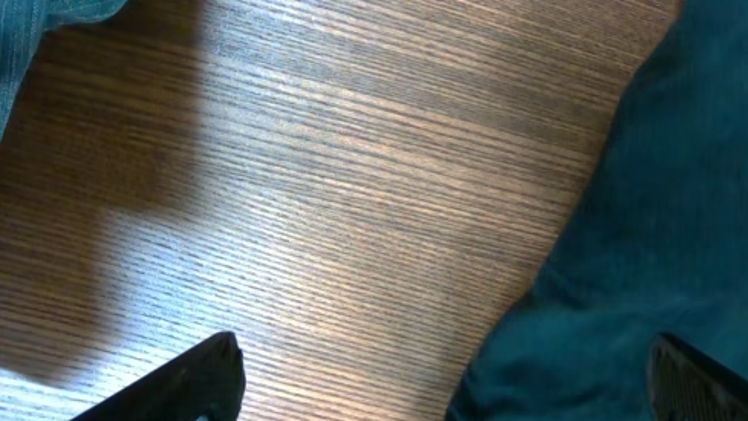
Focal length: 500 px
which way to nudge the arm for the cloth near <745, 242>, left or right right
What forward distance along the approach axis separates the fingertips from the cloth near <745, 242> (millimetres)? 69 millimetres
